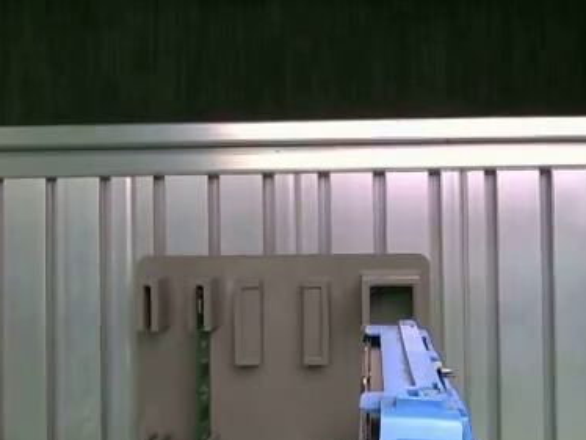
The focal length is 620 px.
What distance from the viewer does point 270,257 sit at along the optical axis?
44.0 cm

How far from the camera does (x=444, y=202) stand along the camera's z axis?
1.429 feet

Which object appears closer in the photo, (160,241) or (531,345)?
(531,345)

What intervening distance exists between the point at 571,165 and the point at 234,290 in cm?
25.5

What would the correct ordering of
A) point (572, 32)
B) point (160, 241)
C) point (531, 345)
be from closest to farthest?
point (531, 345) < point (160, 241) < point (572, 32)

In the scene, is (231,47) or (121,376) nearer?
(121,376)

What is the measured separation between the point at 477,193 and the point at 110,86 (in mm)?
1043

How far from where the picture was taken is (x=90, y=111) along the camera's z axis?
1.32 m

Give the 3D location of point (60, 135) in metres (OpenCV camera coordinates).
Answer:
(-0.167, -0.062, 0.471)

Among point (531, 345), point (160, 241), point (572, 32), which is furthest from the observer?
point (572, 32)

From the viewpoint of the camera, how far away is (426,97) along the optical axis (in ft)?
4.04

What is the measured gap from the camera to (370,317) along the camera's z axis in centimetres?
42.7

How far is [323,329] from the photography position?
0.43 meters

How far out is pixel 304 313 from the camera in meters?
0.43

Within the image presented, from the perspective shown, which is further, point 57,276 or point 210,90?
point 210,90

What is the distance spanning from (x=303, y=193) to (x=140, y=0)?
1012 millimetres

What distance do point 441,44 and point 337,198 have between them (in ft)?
2.94

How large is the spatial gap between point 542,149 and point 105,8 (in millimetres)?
1119

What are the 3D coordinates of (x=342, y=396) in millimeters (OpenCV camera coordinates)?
(35, 123, 432)

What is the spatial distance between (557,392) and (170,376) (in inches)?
10.79

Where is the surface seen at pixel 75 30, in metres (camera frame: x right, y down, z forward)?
(-0.441, -0.390, 1.323)

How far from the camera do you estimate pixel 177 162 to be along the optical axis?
459 millimetres

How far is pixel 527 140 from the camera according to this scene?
1.400 ft
